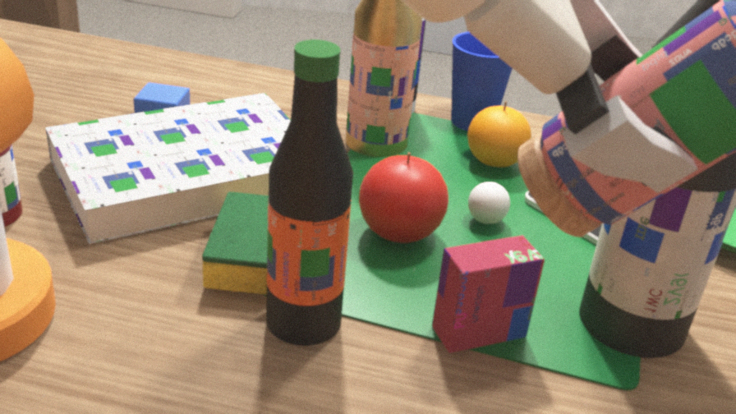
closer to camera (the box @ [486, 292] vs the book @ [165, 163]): the box
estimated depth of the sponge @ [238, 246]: 69.7 centimeters
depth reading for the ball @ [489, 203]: 79.0 centimeters
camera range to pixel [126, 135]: 83.0 centimeters
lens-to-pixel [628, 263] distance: 63.7 centimeters
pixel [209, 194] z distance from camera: 77.5 centimeters
